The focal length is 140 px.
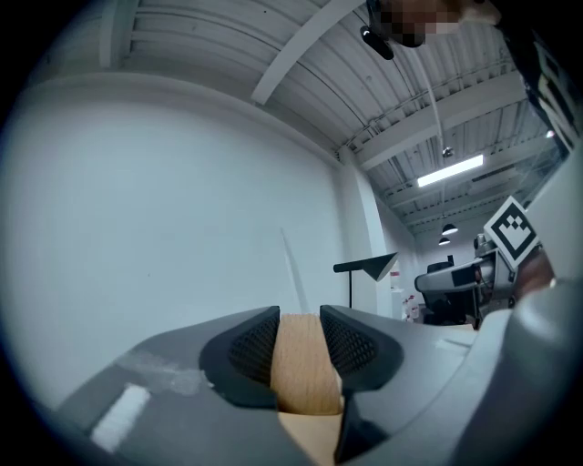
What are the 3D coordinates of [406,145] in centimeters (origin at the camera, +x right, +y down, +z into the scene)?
(138.6, -111.6, 123.5)

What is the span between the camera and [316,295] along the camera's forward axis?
101.7 cm

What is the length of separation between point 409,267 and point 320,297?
370.8 centimetres

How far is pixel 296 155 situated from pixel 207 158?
0.86 metres

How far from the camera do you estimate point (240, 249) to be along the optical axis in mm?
757

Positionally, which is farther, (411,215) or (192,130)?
(411,215)

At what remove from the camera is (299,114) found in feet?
4.38

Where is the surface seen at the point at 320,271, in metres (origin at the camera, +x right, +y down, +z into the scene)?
(0.212, 0.302, 1.101)

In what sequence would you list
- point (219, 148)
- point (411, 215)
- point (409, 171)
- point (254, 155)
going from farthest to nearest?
point (411, 215)
point (409, 171)
point (254, 155)
point (219, 148)

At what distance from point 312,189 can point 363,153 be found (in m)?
1.12

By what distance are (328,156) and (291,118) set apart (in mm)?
615

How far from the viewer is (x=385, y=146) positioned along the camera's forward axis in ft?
4.54

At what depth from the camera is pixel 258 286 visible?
0.77 metres

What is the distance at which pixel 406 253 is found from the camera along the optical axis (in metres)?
3.18

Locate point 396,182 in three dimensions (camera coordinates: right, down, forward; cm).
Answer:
(210.3, -108.8, 235.1)

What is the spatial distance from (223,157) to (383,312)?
6.466 ft

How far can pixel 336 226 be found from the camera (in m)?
1.39

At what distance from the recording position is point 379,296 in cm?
116.1

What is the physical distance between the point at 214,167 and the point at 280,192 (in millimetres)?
500

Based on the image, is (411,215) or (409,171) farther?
(411,215)

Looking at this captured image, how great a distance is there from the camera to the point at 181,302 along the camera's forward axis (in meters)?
0.51

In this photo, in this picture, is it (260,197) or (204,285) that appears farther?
(260,197)

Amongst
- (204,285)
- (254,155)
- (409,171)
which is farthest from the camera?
(409,171)
